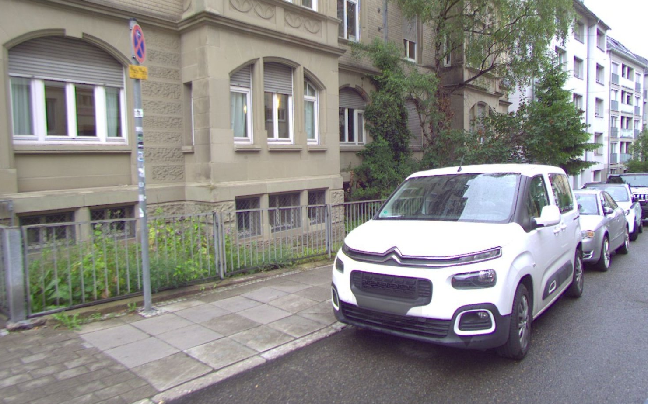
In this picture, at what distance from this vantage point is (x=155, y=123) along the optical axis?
8857 mm

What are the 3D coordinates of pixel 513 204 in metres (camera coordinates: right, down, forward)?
(1.87, 0.02, 4.32)

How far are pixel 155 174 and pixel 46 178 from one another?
200 centimetres

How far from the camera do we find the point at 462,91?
18.0 m

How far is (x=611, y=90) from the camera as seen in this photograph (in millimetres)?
45733

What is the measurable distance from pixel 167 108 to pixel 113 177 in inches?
70.0

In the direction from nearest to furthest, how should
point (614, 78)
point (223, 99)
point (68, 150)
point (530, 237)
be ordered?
1. point (530, 237)
2. point (68, 150)
3. point (223, 99)
4. point (614, 78)

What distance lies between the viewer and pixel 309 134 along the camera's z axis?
38.1 feet

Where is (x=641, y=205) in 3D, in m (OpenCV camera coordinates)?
(9.12, 0.08, 12.74)

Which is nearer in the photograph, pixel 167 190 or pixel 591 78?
pixel 167 190

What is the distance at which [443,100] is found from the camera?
48.3 feet

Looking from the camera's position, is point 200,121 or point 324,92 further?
point 324,92

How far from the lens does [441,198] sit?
649 centimetres

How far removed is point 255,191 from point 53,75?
14.3ft

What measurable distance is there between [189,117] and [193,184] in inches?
57.3

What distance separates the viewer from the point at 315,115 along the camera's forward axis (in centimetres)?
1153

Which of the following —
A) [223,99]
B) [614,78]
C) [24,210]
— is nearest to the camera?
[24,210]

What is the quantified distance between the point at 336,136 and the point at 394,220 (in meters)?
9.52

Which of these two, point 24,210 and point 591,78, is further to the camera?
point 591,78

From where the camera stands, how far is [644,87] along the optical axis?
2152 inches

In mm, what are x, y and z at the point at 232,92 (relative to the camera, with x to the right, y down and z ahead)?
(-2059, -2361, 9566)

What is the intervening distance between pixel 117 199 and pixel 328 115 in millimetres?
5652

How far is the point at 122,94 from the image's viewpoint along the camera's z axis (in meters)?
8.56
